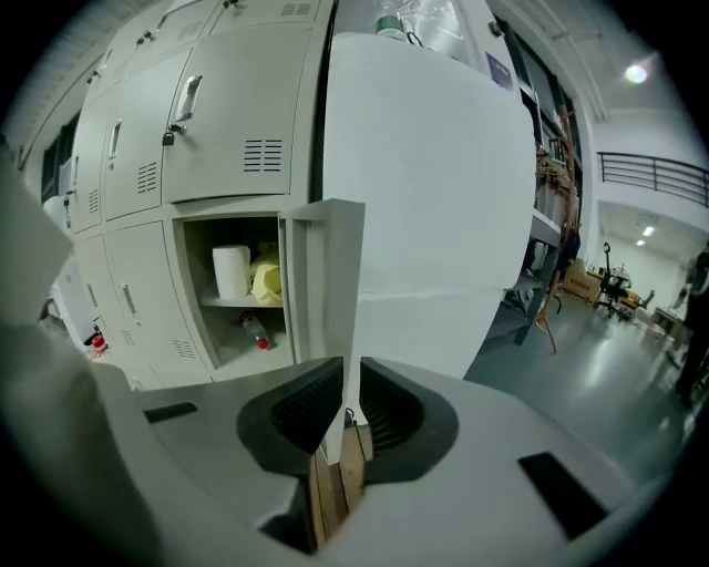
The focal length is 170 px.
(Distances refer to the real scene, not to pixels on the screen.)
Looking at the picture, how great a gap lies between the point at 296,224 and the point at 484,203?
35.0 centimetres

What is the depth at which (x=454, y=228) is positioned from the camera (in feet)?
0.921

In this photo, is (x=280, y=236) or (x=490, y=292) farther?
(x=490, y=292)

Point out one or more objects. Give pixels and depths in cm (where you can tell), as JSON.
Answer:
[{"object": "paper roll", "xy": [232, 269], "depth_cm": 36.4}, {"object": "yellow cloth", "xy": [266, 276], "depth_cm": 35.9}, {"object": "door", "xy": [322, 289]}, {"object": "small bottle", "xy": [255, 330], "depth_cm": 51.9}]

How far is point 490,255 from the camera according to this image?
311 millimetres

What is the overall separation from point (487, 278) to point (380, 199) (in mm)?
316

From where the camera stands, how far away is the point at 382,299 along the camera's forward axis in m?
0.303

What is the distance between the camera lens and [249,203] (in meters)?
0.263

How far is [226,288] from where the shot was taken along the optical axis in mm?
369

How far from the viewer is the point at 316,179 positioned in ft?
0.908

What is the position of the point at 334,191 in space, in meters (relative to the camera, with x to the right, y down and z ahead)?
(-0.029, -0.139, 0.243)

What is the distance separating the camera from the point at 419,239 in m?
0.282

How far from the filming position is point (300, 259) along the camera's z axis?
0.183 metres

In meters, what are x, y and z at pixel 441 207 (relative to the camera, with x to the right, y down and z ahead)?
(0.158, -0.128, 0.263)

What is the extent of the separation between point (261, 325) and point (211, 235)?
0.351 m

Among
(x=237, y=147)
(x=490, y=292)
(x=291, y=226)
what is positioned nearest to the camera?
(x=291, y=226)

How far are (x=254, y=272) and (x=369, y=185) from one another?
0.363 metres

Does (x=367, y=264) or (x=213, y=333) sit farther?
(x=213, y=333)
